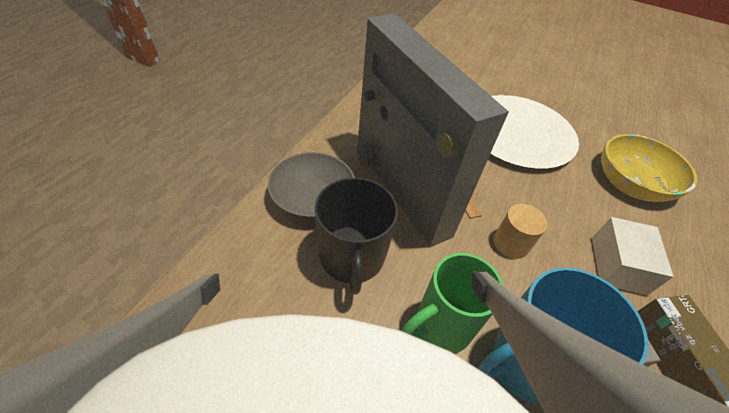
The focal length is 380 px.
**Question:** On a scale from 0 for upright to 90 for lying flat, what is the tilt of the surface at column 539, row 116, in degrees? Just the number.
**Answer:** 72

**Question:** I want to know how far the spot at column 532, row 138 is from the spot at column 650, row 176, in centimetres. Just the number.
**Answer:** 18.6

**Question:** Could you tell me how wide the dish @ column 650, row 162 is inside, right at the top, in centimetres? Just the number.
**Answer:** 12.2

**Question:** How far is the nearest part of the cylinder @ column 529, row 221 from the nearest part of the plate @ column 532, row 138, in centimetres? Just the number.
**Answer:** 11.8

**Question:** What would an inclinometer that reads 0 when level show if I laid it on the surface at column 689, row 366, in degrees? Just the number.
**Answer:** 90

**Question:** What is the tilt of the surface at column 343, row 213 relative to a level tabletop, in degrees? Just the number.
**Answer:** 87

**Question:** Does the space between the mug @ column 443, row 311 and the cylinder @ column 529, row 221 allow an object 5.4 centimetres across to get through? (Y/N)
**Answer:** Y

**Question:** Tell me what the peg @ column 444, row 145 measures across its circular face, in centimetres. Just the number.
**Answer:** 2.5

